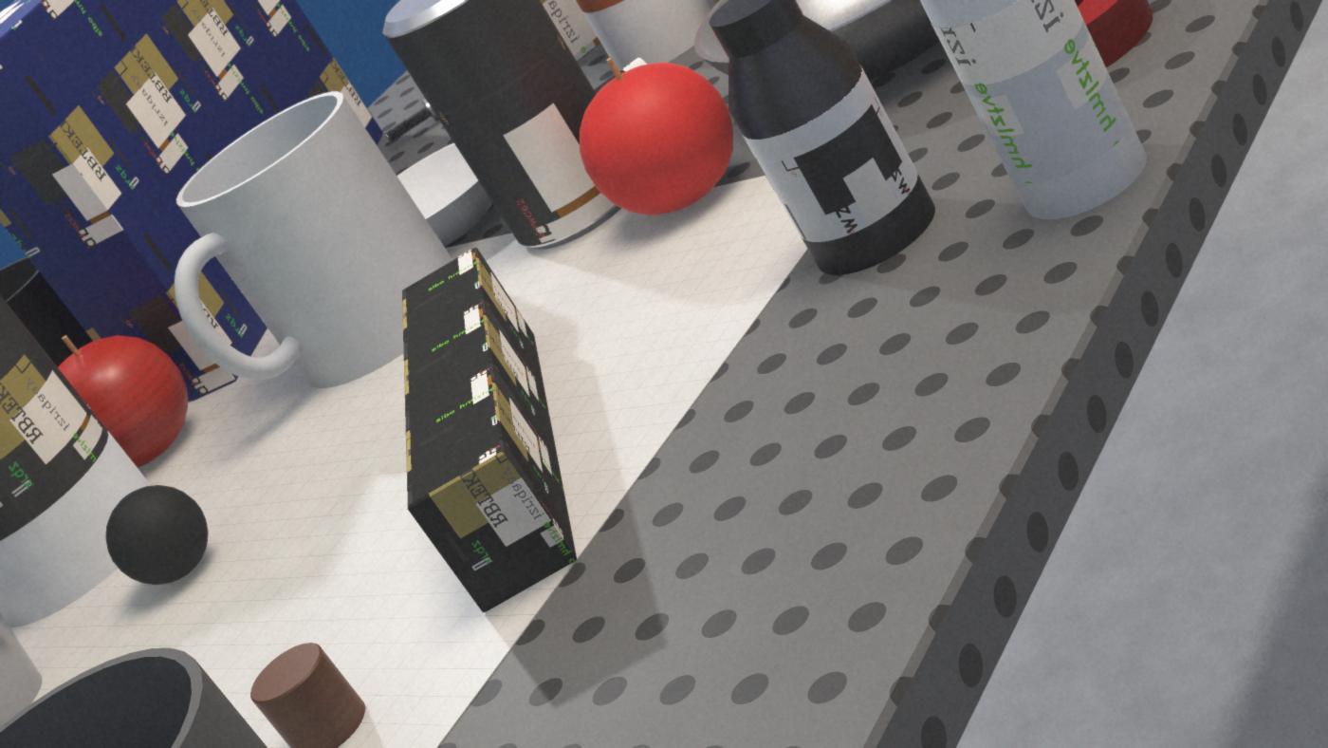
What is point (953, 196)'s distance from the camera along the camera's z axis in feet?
2.286

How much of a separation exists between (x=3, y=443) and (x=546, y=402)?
23.6 cm

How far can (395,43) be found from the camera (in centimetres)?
82.9

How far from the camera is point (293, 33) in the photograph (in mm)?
1132

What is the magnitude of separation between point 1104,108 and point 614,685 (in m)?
0.247

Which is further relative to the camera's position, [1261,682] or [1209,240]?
[1209,240]

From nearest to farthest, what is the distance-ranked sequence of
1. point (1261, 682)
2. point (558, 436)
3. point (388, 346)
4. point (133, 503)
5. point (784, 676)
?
point (784, 676) → point (558, 436) → point (133, 503) → point (388, 346) → point (1261, 682)

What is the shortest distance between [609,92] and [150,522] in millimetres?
255

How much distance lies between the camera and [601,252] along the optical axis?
0.832 metres

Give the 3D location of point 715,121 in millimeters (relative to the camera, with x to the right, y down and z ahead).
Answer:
(21, -105, 798)

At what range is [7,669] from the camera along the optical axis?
743mm

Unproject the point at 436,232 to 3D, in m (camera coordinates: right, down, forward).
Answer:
(-0.109, -0.068, 0.924)

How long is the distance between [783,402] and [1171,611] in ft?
2.975

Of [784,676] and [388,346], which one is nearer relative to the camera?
[784,676]

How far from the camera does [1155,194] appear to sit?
2.034 ft

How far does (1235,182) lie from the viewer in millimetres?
1935

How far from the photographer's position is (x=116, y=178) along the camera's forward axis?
36.09 inches
